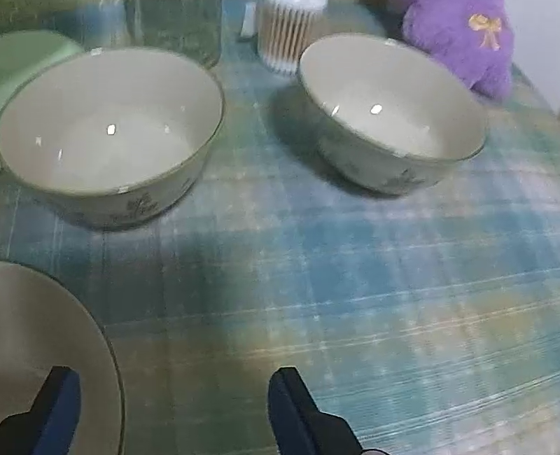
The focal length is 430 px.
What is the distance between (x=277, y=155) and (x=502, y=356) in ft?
0.656

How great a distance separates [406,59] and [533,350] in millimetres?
214

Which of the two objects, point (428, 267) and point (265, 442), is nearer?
point (265, 442)

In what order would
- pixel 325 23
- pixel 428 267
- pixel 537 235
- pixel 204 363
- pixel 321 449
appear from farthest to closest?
pixel 325 23 > pixel 537 235 > pixel 428 267 > pixel 204 363 > pixel 321 449

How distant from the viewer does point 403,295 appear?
24.9cm

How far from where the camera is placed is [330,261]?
255mm

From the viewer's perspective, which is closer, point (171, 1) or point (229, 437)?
point (229, 437)

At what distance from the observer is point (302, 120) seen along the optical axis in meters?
0.327

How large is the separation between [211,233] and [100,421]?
14.6 centimetres

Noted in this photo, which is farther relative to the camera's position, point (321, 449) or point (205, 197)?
point (205, 197)

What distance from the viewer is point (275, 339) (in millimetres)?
221

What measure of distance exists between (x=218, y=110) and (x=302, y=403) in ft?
0.527

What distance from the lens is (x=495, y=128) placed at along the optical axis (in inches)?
14.76

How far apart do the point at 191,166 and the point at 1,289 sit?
0.335ft

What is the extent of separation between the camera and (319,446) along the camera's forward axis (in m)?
0.083

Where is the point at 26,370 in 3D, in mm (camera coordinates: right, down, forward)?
(-106, 61, 153)

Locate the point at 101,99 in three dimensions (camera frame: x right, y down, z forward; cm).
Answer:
(-10.7, -8.2, 24.4)

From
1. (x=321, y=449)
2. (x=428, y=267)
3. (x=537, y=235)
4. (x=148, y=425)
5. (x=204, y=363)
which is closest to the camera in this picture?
(x=321, y=449)

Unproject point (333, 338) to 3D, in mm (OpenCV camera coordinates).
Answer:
(30, 58, 226)

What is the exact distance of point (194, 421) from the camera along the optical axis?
0.188 meters

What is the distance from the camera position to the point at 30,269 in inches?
5.60

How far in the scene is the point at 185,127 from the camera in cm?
24.6

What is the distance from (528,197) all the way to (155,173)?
30.0 centimetres
